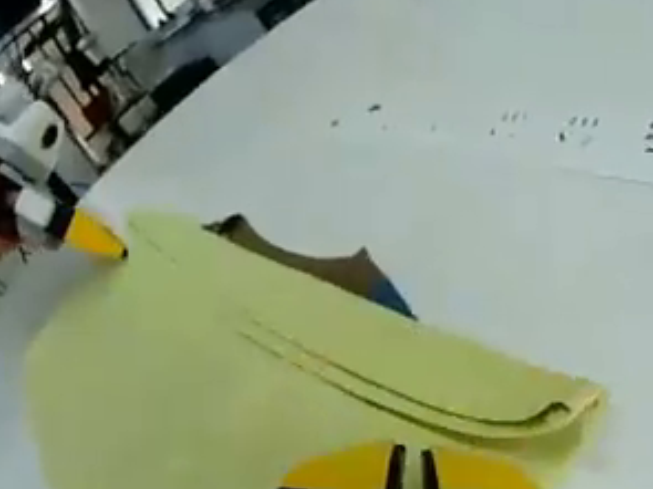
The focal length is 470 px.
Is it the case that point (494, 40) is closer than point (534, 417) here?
No

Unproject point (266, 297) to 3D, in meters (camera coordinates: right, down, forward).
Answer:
(-0.028, 0.025, 0.220)

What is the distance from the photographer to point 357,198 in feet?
0.854

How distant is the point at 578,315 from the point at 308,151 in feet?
0.771

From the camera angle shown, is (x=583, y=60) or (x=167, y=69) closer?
(x=583, y=60)

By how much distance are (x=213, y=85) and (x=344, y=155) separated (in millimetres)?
471

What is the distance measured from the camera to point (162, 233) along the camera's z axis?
34.8cm

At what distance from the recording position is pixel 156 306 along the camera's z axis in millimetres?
282

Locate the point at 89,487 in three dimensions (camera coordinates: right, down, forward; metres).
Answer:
(-0.133, 0.129, 0.205)

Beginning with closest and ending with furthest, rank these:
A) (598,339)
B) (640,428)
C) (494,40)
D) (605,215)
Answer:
(640,428), (598,339), (605,215), (494,40)

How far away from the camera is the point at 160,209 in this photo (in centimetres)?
41.8

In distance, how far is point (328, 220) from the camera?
0.851 ft

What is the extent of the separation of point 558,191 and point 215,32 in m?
2.395

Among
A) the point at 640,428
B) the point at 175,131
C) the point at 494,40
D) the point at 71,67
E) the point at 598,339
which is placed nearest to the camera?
the point at 640,428

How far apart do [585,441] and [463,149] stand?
0.170m

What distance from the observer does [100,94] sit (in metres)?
4.230

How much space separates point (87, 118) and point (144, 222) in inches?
187.50

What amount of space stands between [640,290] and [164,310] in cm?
24.8

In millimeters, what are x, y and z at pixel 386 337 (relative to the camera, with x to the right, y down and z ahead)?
(20, 33, 161)

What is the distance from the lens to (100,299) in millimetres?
346

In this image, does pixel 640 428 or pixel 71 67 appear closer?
pixel 640 428

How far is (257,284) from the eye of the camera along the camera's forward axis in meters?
0.233

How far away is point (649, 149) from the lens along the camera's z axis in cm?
17.1
